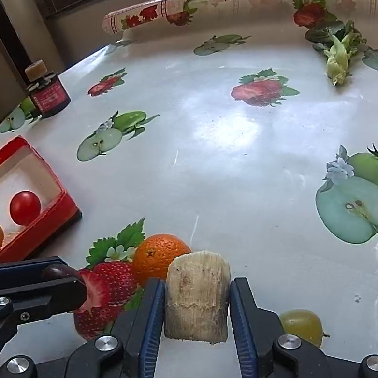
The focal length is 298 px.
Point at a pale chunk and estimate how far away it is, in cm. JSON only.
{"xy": [197, 303], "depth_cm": 11.1}
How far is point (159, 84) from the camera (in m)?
0.380
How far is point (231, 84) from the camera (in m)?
0.331
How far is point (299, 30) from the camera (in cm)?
40.4
